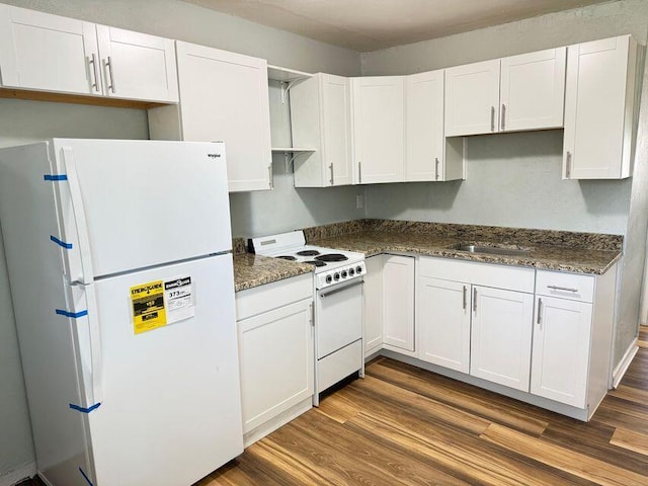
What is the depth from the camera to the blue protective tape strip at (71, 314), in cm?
162.7
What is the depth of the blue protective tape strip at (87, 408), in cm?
170.3
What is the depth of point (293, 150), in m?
3.15
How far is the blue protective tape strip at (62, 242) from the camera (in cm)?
160.4
